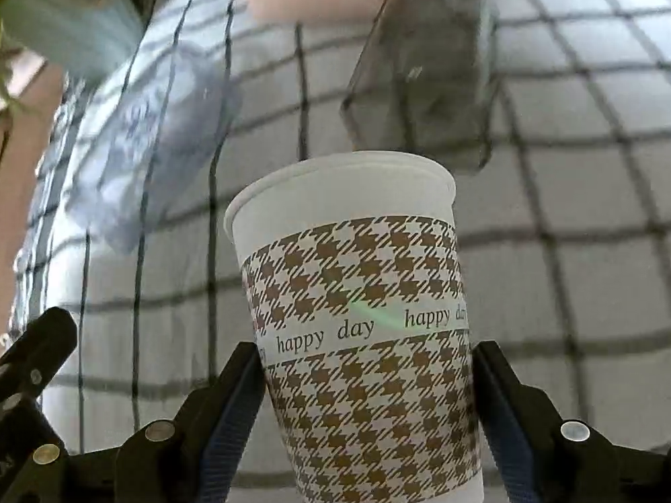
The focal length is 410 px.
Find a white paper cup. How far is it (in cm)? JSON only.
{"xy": [347, 244], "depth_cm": 9.2}
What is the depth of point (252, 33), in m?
0.29
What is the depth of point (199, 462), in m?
0.07
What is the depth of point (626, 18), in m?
0.21
